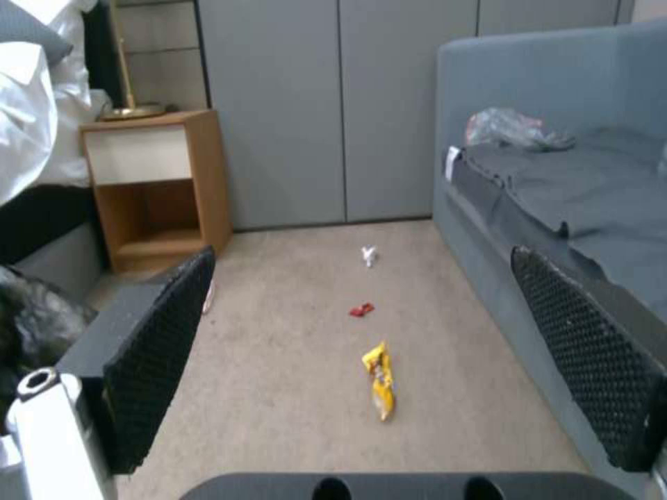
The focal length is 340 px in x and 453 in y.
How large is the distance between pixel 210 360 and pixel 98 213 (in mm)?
786

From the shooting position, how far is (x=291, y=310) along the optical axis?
1072 millimetres

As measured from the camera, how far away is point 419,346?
2.903 feet

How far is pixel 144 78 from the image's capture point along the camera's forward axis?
1479mm

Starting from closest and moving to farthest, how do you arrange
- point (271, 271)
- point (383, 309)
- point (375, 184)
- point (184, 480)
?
point (184, 480) → point (383, 309) → point (271, 271) → point (375, 184)

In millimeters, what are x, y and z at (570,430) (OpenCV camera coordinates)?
(431, 248, 614)

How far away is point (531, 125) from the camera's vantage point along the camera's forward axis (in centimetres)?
115.1

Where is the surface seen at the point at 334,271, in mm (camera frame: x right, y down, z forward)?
(0, 63, 1273)

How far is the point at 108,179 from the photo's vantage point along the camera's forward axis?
4.157 feet

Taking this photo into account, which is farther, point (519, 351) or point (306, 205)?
point (306, 205)

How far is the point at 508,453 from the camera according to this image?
61.3 cm

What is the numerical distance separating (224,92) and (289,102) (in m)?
0.290

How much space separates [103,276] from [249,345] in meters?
0.804

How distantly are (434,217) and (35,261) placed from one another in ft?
4.511

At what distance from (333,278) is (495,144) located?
642 mm

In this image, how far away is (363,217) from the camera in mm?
1695

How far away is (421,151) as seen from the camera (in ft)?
5.176

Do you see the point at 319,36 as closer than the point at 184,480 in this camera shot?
No

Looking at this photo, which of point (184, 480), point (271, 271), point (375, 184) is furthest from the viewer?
point (375, 184)

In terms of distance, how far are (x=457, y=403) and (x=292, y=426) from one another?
35.1 centimetres

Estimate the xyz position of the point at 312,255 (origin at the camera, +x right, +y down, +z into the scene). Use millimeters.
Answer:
(-92, 20, 1405)

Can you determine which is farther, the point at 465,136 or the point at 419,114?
the point at 419,114

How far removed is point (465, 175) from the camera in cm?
101.5
